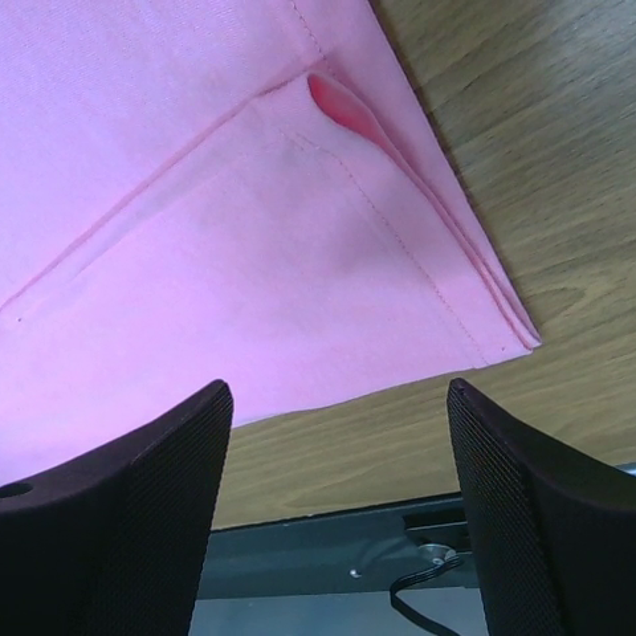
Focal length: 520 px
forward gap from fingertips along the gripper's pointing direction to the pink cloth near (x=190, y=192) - 6.8 cm
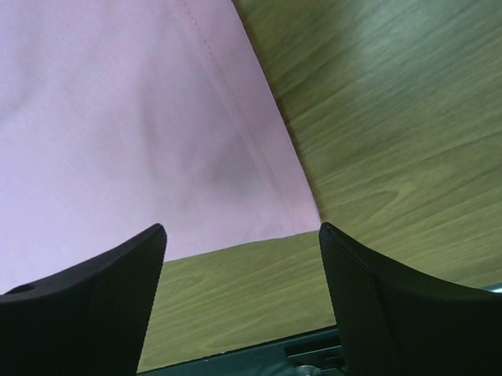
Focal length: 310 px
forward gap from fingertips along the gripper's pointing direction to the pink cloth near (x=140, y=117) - 4.7 cm
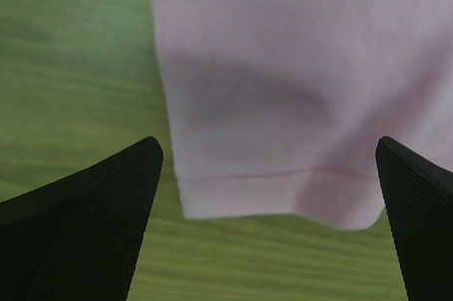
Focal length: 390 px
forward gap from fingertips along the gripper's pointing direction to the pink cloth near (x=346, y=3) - 4.8 cm
